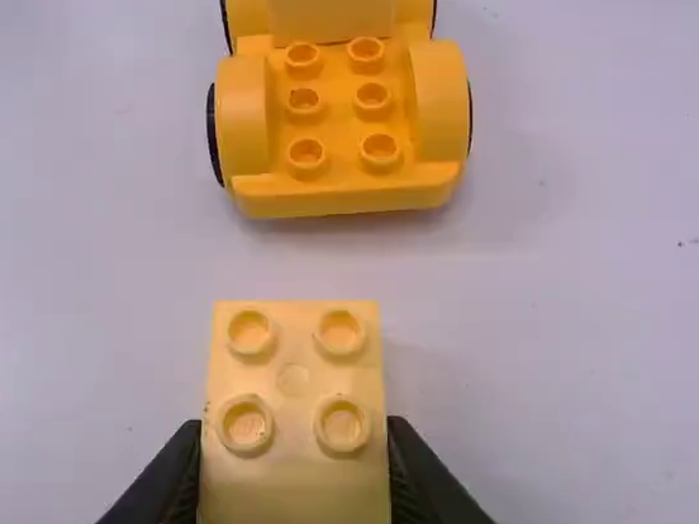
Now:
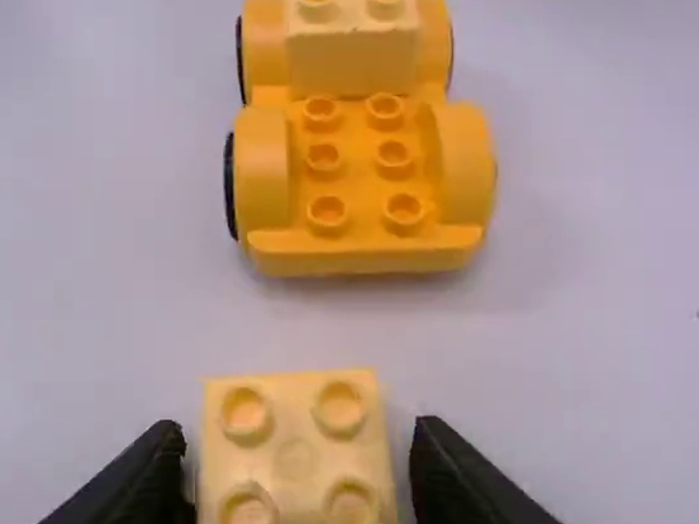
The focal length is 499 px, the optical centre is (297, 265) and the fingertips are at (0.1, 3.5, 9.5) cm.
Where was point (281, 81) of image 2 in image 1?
[264, 30]
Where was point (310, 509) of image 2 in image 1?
[305, 422]
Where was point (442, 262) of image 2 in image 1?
[420, 200]
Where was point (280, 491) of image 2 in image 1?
[279, 405]
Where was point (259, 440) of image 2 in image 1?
[262, 359]
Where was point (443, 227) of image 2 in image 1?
[421, 165]
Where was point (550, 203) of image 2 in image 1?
[537, 139]
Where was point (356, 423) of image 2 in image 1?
[354, 349]
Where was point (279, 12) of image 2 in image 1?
out of view
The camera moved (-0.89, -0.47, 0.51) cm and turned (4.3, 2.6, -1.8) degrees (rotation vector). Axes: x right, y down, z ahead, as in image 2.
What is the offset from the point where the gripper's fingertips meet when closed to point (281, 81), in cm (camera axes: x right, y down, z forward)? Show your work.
Same point in image 1: (264, 30)
Lens distortion: small
Without the rotation = (264, 30) rotated by (-4.3, -2.6, 1.8) degrees = (249, 72)
Parallax in x = 249 − 281 = -32 px
Pixels from centre = 249 − 297 = -48 px
Depth = (focal length × move right − pixels from centre × move ahead) ÷ parallax = (499 × (-0.89) − (-48) × 0.51) ÷ (-32) = (-444.11 − (-24.48)) ÷ (-32) = -419.63 ÷ (-32) = 13.1 cm
Right of the camera = (x − centre x) × depth ÷ focal length = (281 − 297) × 13.1 ÷ 499 = -0.4 cm
Down from the camera = (y − centre y) × depth ÷ focal length = (81 − 265) × 13.1 ÷ 499 = -4.8 cm
From the fingertips = (right, down, depth) − fingertips = (-0.4, -4.8, 13.1) − (0.1, 3.5, 9.5) = (-0.5, -8.3, 3.6) cm
Would the fingertips close on that exact spot? no
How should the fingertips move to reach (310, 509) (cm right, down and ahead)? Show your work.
Same point in image 1: (305, 422)
Lens distortion: small
Without the rotation = (305, 422) rotated by (-4.3, -2.6, 1.8) degrees = (277, 464)
Parallax in y = 464 − 509 = -45 px
Pixels from centre = 464 − 265 = 199 px
Depth = (focal length × move down − pixels from centre × move ahead) ÷ parallax = (499 × (-0.47) − 199 × 0.51) ÷ (-45) = (-234.53 − 101.49) ÷ (-45) = -336.02 ÷ (-45) = 7.5 cm
Right of the camera = (x − centre x) × depth ÷ focal length = (310 − 297) × 7.5 ÷ 499 = 0.2 cm
Down from the camera = (y − centre y) × depth ÷ focal length = (509 − 265) × 7.5 ÷ 499 = 3.7 cm
From the fingertips = (right, down, depth) − fingertips = (0.2, 3.7, 7.5) − (0.1, 3.5, 9.5) = (0.1, 0.2, -2.0) cm
Would the fingertips close on that exact spot? yes
